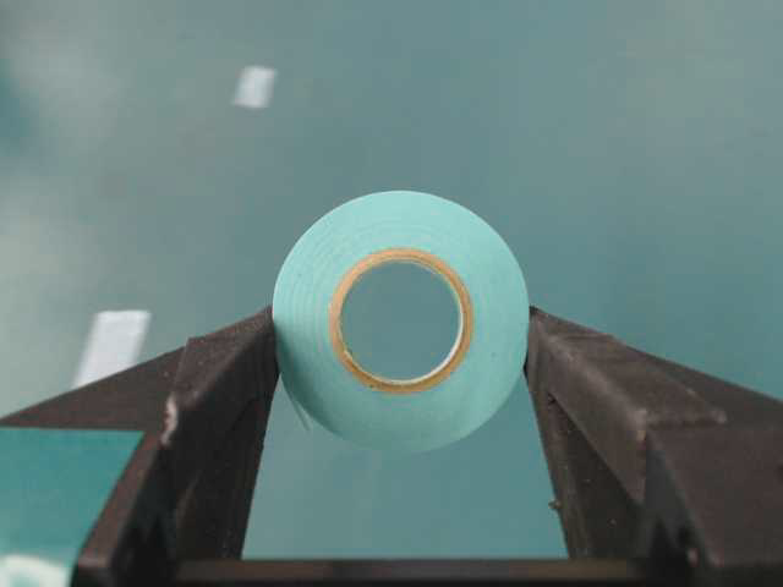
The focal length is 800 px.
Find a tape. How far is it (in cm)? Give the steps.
Position in the image: (425, 412)
Endpoints: (400, 191), (400, 450)
Size in pixels = 450 − 191 = 259 px
Actual size ≈ 5.0 cm
Distance from the camera = focal length × actual size ÷ size in pixels = 800 × 5.0 ÷ 259 = 15.4 cm
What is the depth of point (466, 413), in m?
0.15
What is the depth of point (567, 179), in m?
0.32
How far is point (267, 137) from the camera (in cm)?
32.8
